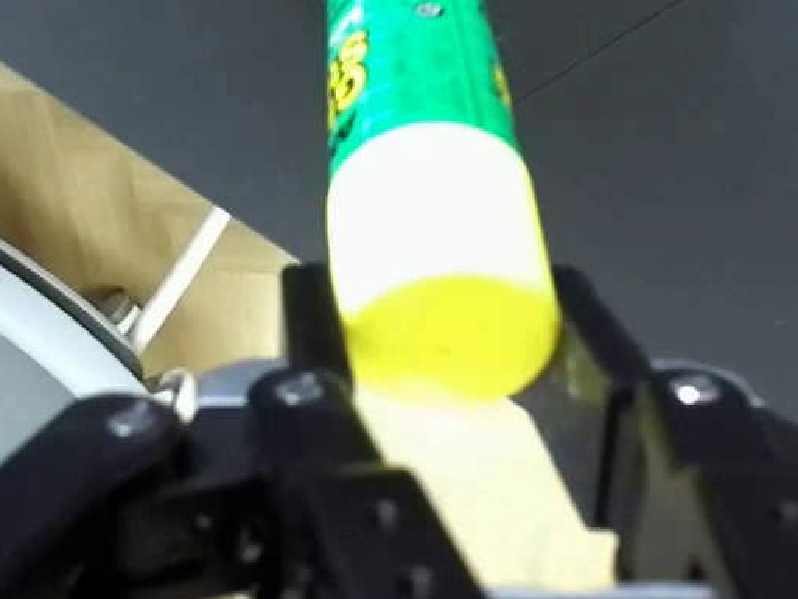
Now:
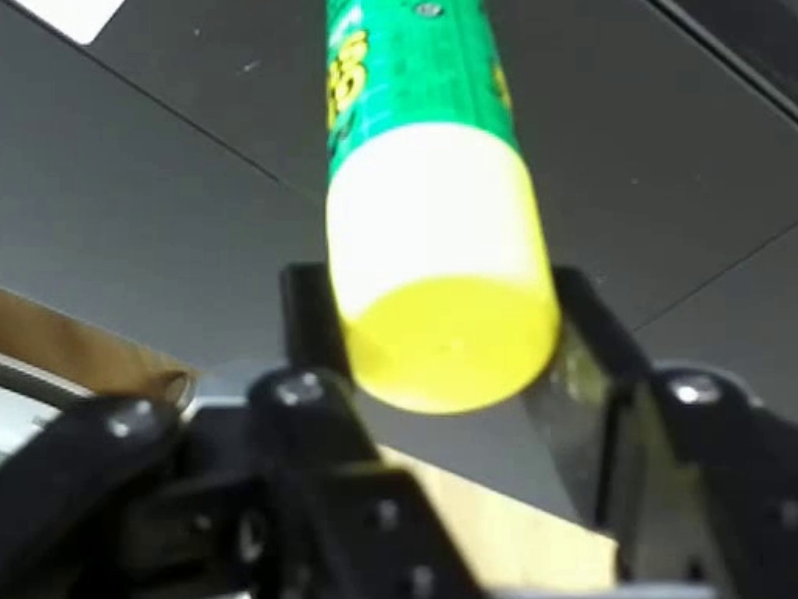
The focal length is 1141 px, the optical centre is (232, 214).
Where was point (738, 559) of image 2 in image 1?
on the gripper
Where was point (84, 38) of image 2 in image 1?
out of view
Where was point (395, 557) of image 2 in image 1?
on the gripper
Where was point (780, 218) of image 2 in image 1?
out of view
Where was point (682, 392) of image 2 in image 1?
on the gripper
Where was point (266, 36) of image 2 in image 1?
out of view
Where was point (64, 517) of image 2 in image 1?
on the gripper
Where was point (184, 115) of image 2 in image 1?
out of view
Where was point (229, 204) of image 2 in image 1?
out of view
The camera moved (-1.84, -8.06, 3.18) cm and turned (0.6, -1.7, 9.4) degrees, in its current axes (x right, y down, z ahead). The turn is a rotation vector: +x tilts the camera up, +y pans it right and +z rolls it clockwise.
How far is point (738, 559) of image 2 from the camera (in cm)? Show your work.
Match in image 1: it moves with the camera, so can't triangulate
Depth: about 9.2 cm
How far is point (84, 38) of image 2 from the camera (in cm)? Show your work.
Match in image 1: out of view, so can't triangulate
Depth: about 27.7 cm
